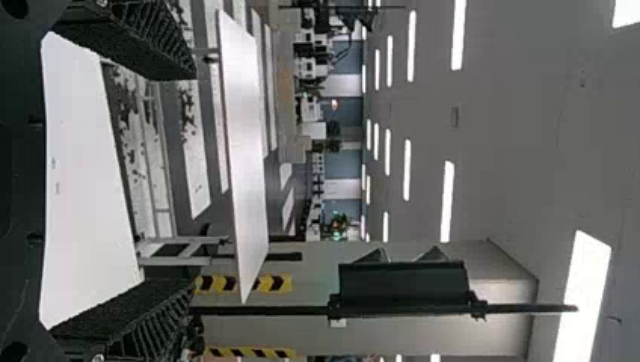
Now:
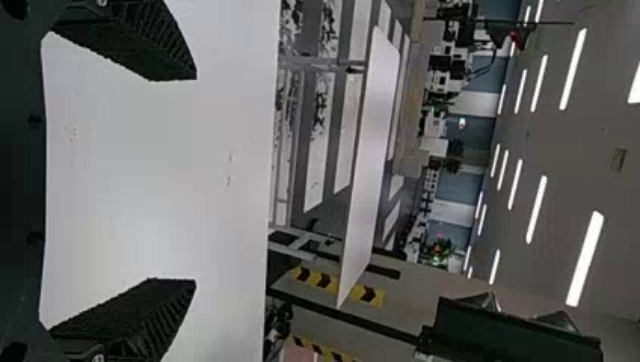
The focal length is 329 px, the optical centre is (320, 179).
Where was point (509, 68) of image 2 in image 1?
[365, 50]
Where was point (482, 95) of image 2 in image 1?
[347, 77]
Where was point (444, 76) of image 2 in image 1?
[310, 62]
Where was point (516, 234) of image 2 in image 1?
[397, 195]
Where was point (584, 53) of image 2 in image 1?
[417, 31]
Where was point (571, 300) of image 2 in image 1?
[444, 238]
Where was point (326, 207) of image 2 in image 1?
[216, 208]
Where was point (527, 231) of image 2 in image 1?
[404, 190]
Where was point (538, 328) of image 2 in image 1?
[419, 266]
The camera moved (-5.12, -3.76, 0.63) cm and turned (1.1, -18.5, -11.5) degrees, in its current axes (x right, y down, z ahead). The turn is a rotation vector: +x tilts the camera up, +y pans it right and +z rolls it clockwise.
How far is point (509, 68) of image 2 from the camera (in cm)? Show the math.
In image 1: (365, 50)
Lens distortion: small
Without the rotation = (365, 50) rotated by (-1.1, 18.5, 11.5) degrees = (510, 67)
Shift in x = 510 - 509 = 1 px, too small to triangulate
Depth by eye: about 1032.4 cm
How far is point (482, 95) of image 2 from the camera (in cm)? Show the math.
In image 1: (347, 77)
Lens distortion: small
Without the rotation = (347, 77) rotated by (-1.1, 18.5, 11.5) degrees = (482, 94)
Shift in y = 94 - 95 = -1 px, too small to triangulate
Depth by eye: about 1074.5 cm
